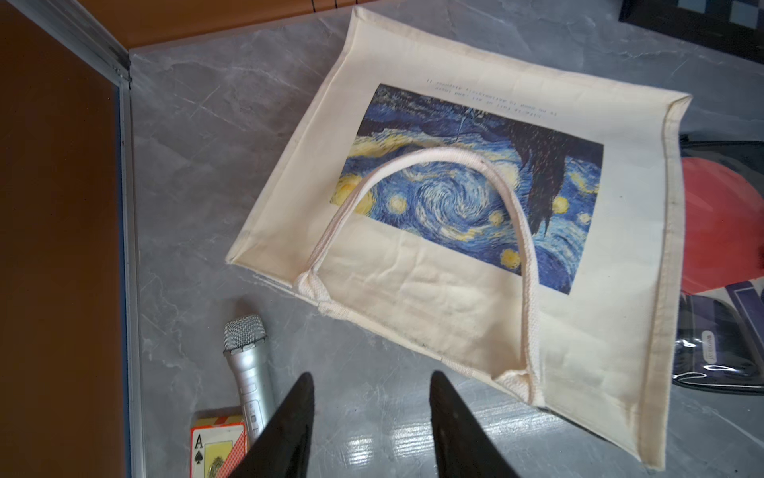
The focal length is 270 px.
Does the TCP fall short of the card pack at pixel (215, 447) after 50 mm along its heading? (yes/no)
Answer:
yes
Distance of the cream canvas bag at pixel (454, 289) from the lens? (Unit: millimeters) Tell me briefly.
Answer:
231 mm.
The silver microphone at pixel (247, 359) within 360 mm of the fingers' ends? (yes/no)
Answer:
yes
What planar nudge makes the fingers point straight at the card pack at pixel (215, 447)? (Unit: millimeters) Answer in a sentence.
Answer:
The move is 182 mm to the left and 251 mm down.
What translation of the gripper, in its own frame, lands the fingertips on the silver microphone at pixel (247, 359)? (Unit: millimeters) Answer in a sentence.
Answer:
The fingertips will meet the silver microphone at pixel (247, 359) after a gripper-frame move of 143 mm to the left, 163 mm down and 146 mm forward.
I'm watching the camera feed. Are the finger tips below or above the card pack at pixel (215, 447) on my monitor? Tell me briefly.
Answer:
The finger tips appear above the card pack at pixel (215, 447) in the image.
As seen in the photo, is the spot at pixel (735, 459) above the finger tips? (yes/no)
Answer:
No.
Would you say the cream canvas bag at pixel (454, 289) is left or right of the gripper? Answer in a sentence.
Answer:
The answer is right.
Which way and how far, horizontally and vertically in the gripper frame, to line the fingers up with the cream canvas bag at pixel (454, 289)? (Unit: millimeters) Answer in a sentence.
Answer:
To center the cream canvas bag at pixel (454, 289) on the tool axis, the gripper moves 68 mm to the right and 55 mm down.
